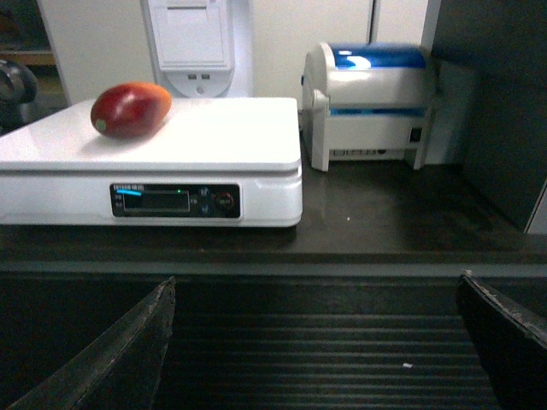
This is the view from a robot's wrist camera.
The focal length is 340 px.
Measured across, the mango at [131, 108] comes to 0.088 metres.
